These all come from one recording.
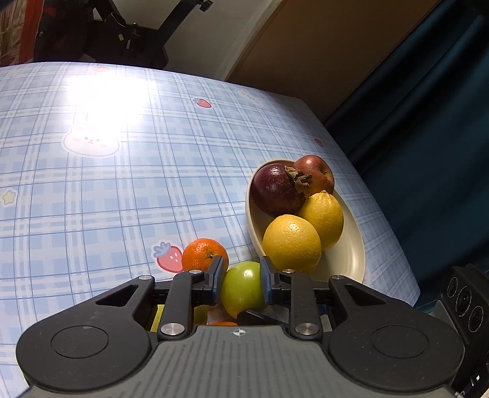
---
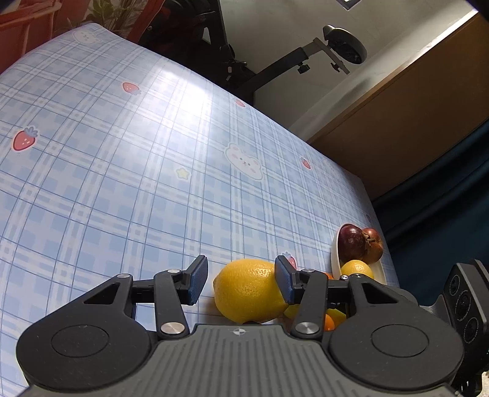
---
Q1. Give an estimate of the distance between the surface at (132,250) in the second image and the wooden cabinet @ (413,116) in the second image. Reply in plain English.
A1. Around 29.1 inches.

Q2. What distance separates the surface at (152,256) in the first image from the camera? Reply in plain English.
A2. It's roughly 6.2 inches from the lens.

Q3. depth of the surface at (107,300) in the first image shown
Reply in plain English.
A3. Approximately 2.6 inches.

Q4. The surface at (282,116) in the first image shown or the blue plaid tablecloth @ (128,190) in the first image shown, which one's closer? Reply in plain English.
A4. The blue plaid tablecloth @ (128,190) in the first image shown is in front.

